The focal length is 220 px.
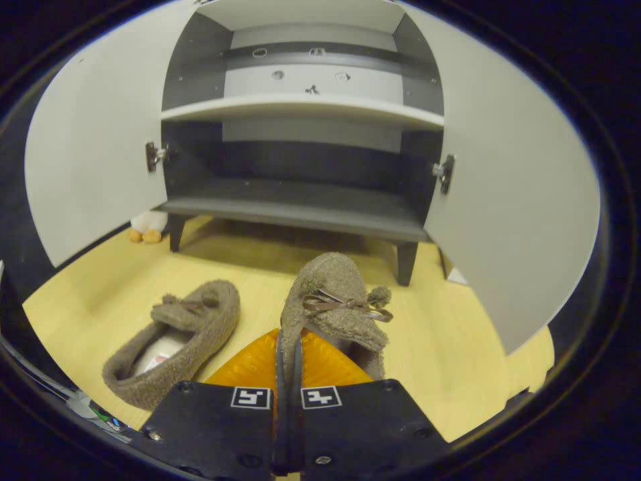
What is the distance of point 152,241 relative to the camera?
15.86 inches

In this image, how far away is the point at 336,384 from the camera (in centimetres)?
7.5

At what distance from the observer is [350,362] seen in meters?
0.098

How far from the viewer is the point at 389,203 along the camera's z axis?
1.428 ft

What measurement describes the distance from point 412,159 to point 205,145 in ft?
1.598

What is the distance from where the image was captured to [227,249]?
426 mm

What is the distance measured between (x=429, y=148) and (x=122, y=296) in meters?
0.630

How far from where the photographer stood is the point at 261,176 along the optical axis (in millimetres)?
536

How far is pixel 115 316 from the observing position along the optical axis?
7.95 inches

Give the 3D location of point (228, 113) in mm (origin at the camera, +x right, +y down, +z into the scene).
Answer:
(-166, -286, 319)

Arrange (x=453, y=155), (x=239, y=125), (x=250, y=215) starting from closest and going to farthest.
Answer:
1. (x=453, y=155)
2. (x=250, y=215)
3. (x=239, y=125)

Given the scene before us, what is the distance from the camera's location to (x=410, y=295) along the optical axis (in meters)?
0.360

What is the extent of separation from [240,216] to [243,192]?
0.108 m

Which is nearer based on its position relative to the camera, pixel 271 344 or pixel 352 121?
pixel 271 344

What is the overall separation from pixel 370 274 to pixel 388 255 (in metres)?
0.096

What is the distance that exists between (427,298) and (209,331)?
36.5 centimetres

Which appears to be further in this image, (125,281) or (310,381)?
(125,281)

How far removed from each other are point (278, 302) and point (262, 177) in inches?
14.98

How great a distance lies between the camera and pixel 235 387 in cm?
5.9

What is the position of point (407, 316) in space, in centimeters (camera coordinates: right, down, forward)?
(14.9, 13.8, 31.3)

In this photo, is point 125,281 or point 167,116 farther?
point 125,281

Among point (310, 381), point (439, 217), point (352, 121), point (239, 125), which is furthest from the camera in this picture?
point (239, 125)

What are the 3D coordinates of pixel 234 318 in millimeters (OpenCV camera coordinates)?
(-105, 111, 235)
